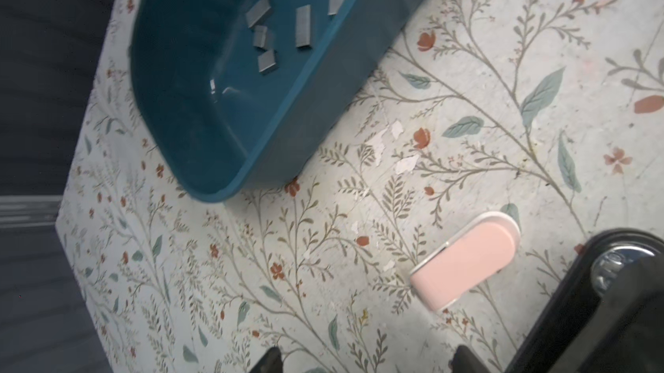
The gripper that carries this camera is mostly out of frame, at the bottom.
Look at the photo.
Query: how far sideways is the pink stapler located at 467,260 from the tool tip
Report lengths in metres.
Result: 0.051 m to the right.
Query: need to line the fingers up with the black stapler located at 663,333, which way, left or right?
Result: Right.
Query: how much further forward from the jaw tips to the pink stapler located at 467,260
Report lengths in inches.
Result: 1.8 in.
